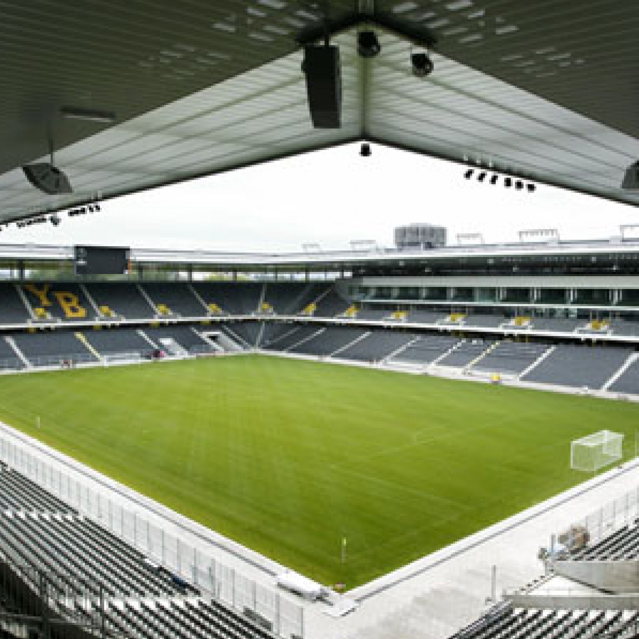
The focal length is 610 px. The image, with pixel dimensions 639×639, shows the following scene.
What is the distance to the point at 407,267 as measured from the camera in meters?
57.3

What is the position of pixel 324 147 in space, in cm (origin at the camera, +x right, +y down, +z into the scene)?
(13, -395, 1430)

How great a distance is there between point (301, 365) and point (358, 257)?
9958 millimetres

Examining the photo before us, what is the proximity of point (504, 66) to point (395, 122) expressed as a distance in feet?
18.3

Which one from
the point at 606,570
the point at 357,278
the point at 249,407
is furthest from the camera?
the point at 357,278

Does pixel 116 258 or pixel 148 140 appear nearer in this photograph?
pixel 148 140

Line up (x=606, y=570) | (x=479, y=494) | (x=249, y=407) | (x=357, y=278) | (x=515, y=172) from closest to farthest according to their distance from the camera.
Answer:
(x=606, y=570)
(x=515, y=172)
(x=479, y=494)
(x=249, y=407)
(x=357, y=278)

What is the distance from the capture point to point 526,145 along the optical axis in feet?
41.5

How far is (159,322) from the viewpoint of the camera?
5899 centimetres

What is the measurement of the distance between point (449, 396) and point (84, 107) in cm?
3042

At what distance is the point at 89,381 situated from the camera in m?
40.7

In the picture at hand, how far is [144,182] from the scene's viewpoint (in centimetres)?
1746

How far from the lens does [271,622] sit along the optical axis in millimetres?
11945

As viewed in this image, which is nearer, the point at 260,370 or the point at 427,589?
the point at 427,589

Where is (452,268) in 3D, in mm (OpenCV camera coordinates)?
(12024, -4544, 54632)

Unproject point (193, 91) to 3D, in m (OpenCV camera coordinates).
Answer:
(-1.54, -2.81, 7.83)

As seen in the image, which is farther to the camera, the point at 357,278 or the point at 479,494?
the point at 357,278

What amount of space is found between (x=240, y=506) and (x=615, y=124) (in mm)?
14739

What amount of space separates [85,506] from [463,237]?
34.9 metres

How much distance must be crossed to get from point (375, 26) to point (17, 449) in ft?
72.2

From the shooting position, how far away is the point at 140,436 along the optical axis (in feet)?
87.3

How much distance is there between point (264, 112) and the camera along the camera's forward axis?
37.2ft

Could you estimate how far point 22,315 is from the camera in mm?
52316
